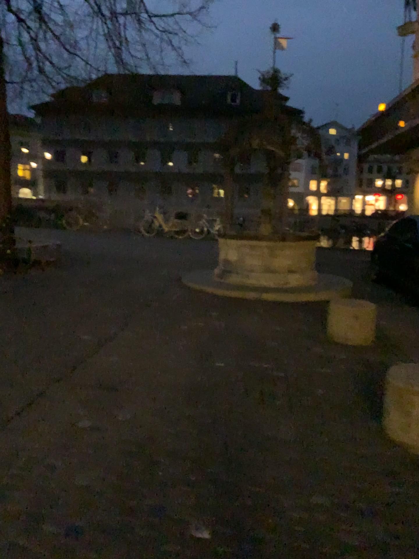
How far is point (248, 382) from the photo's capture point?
3.66 metres

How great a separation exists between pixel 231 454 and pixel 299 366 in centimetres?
167

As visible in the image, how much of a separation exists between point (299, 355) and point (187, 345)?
41.9 inches

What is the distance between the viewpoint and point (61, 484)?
2189mm

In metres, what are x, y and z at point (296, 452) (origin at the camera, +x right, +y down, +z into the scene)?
(0.49, 1.00, 2.61)

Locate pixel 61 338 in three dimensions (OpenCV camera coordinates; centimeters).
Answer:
(-142, 62, 449)

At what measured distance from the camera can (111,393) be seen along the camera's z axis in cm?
330

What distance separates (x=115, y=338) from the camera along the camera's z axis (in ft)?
15.1

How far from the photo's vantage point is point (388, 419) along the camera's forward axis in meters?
2.76

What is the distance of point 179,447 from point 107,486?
507 mm

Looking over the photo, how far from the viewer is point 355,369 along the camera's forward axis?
4.08 metres

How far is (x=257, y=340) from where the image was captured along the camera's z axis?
481 cm

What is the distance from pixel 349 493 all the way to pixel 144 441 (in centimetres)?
112

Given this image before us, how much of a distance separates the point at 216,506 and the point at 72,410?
1.29 m

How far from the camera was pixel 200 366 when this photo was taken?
3963 mm

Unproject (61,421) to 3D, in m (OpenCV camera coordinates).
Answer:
(-0.89, 0.90, 2.83)

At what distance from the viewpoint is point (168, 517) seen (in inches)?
78.5
